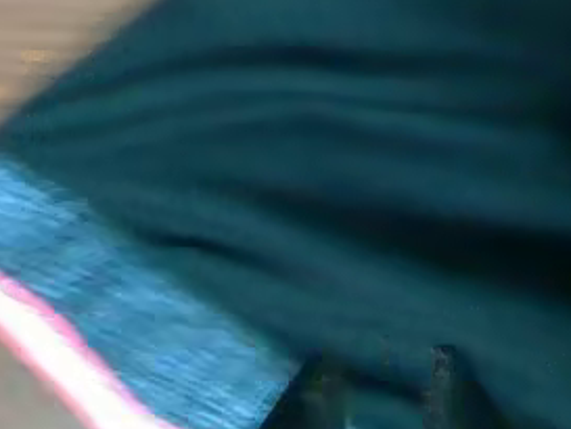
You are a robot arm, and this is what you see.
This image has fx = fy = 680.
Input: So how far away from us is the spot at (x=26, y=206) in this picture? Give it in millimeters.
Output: 252
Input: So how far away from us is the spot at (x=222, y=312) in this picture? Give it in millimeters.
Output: 227
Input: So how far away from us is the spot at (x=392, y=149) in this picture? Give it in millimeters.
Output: 210
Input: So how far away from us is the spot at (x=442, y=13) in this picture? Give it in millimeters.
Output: 205
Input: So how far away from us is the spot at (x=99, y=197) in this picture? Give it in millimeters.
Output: 243
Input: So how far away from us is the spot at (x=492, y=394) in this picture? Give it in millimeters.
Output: 197
